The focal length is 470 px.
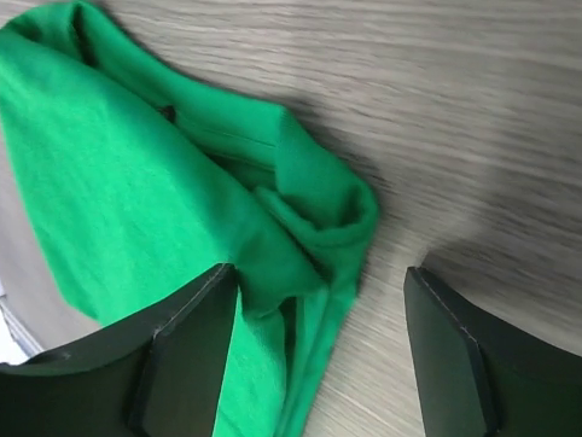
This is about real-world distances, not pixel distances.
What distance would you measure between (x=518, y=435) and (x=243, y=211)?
0.114 metres

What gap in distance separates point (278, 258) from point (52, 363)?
9.0 centimetres

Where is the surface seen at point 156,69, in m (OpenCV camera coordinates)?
(-0.055, -0.061, 0.197)

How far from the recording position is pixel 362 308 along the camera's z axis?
0.170 m

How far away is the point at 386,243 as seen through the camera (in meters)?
0.150

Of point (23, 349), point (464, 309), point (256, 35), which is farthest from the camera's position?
point (23, 349)

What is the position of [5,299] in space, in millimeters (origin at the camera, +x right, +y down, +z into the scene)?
(-427, 122, 737)

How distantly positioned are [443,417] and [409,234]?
2.28 inches

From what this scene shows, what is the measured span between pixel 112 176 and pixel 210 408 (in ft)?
0.430

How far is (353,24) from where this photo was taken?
0.129m

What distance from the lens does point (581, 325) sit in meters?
0.113

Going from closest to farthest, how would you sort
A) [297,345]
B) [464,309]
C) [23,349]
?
[464,309] → [297,345] → [23,349]

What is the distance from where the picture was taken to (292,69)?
15.1 centimetres

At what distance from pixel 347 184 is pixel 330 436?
0.135m

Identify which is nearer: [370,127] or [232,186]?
[370,127]

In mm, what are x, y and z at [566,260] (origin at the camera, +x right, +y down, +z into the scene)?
(67, 10, 110)

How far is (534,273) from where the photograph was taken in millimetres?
117

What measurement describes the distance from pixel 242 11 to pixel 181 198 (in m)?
0.067

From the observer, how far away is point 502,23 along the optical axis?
0.333 feet

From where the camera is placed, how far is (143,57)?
20.1 cm

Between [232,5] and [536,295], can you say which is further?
[232,5]

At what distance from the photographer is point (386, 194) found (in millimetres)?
143

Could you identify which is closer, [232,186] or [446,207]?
[446,207]
